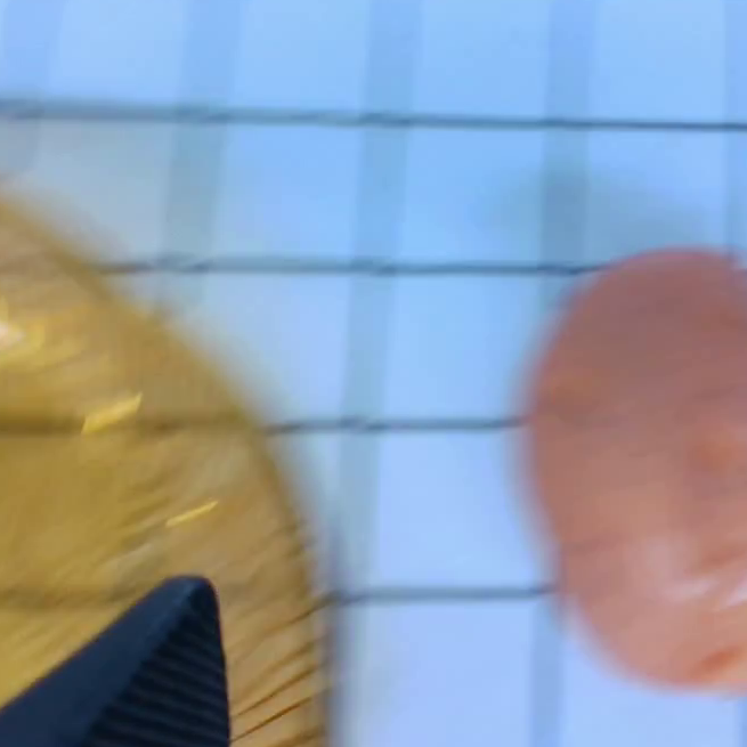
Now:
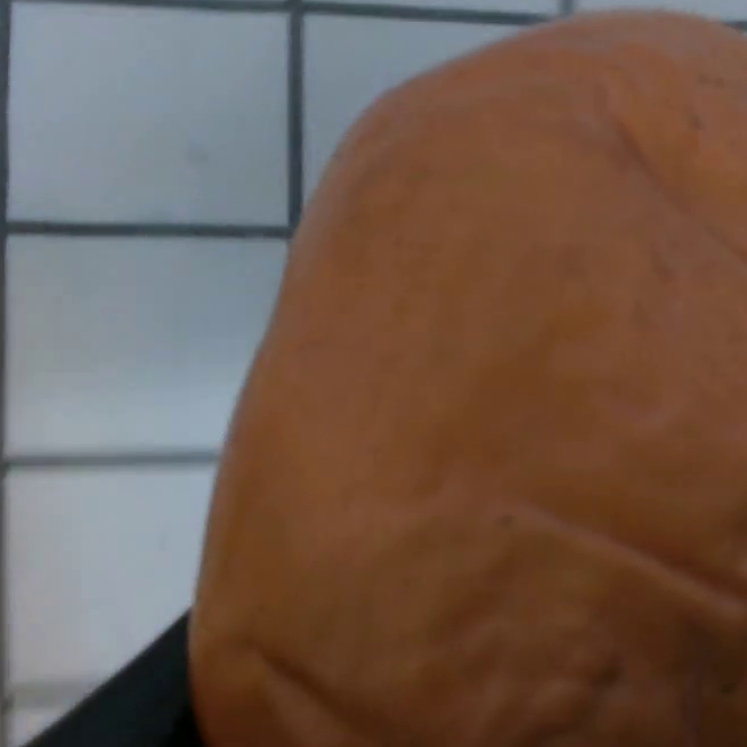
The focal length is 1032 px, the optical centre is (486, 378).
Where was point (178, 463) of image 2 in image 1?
[466, 432]
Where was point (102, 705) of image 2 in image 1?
on the gripper
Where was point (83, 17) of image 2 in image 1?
[407, 135]
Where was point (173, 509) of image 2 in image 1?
[463, 463]
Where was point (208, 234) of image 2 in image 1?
[486, 276]
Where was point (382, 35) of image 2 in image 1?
[603, 141]
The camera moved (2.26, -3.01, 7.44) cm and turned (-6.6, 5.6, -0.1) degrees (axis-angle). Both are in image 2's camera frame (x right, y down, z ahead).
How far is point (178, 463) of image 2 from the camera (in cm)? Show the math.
Same point in image 1: (466, 432)
Lens distortion: small
With the camera's turn undone = (466, 432) rotated by (6.6, -5.6, 0.1) degrees = (364, 313)
Disparity in x = 364 - 178 = 186 px
Pixels from centre = 364 - 486 = -122 px
Depth = (focal length · move right - pixels from centre · move ahead) / disparity = (1032 · 2.26 - (-122) · 7.44) / 186 = (2332.32 - (-907.68)) / 186 = 3240 / 186 = 17.4 cm
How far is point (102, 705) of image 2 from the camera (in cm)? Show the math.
Same point in image 1: it moves with the camera, so can't triangulate
Estimated depth ≈ 8.8 cm
